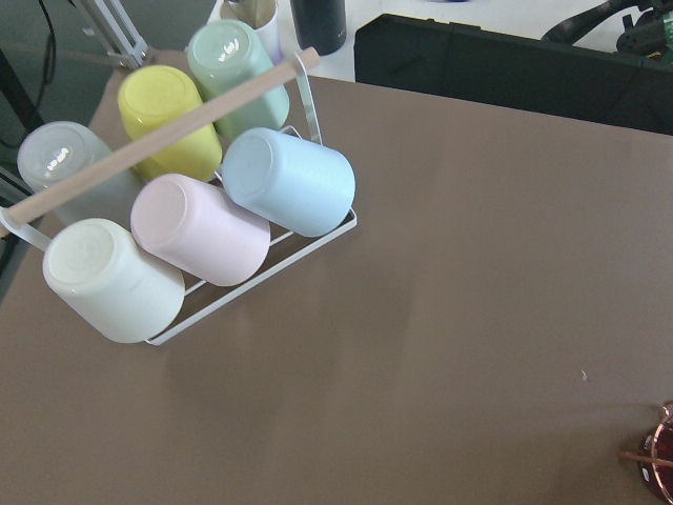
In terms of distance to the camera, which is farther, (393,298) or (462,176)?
(462,176)

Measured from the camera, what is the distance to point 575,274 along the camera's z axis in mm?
451

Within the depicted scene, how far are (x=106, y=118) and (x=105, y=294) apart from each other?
1.080ft

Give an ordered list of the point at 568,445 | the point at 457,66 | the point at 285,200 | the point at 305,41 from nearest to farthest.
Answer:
the point at 285,200, the point at 568,445, the point at 457,66, the point at 305,41

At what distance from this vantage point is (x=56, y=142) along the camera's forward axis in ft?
1.162

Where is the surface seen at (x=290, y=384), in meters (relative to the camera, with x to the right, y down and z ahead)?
(-0.042, 0.116, 0.441)

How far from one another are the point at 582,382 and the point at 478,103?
0.296m

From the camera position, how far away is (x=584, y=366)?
423 mm

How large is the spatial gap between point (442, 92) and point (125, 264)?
408 millimetres

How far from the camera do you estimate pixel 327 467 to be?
16.32 inches

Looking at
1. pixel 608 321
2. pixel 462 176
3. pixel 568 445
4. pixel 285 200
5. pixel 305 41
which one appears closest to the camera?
pixel 285 200

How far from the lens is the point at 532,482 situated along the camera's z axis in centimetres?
39.7

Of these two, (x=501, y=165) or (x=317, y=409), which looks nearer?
(x=317, y=409)

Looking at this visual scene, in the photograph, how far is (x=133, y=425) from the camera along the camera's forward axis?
44.1 cm

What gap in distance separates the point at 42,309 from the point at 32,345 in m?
0.036

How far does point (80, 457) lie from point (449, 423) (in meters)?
0.328

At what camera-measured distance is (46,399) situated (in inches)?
17.96

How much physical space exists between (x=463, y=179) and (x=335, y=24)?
0.278 m

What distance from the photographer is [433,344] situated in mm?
441

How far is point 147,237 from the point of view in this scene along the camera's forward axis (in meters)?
0.330

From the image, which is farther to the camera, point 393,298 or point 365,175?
point 365,175

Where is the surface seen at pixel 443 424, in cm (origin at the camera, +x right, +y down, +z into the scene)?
(9.1, 14.4, 41.8)

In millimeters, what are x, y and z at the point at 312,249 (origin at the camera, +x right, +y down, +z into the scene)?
(-24, -5, 482)
